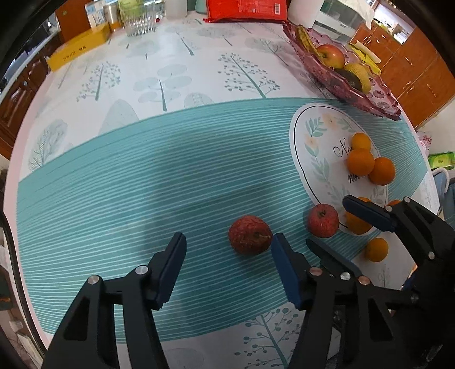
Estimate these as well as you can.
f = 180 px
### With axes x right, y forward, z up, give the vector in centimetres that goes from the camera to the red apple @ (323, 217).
(8.6, 13.8, -2.2)

